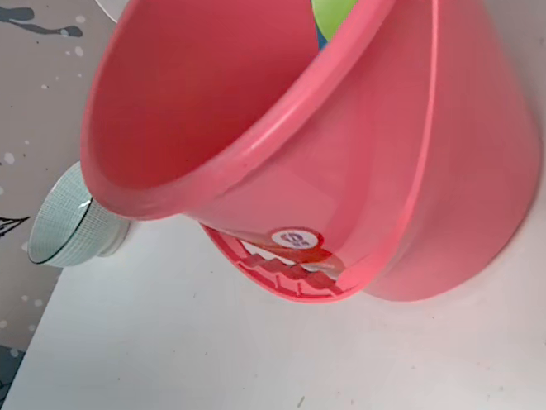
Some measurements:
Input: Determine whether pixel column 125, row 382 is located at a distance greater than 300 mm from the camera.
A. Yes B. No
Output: A
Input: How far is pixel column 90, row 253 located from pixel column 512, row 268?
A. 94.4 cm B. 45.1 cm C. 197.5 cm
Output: B
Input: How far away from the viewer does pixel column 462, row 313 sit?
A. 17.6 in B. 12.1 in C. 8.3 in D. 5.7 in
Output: B
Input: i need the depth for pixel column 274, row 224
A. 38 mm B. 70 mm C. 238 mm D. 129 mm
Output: C
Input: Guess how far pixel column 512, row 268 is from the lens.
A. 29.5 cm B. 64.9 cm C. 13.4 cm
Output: A
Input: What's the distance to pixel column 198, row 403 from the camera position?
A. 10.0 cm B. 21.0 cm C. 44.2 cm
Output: C
